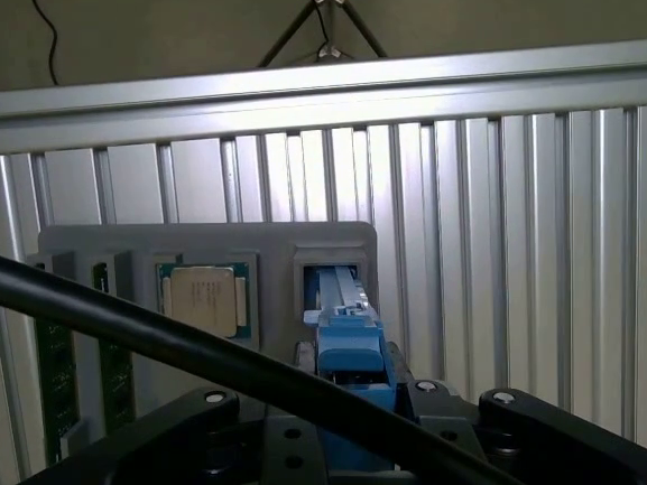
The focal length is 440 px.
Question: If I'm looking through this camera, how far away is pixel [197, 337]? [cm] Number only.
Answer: 7.5

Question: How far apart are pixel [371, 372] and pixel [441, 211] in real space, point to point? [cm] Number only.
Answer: 16.8

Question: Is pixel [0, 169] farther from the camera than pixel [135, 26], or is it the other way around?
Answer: pixel [135, 26]

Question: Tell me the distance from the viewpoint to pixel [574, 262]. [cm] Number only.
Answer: 27.4

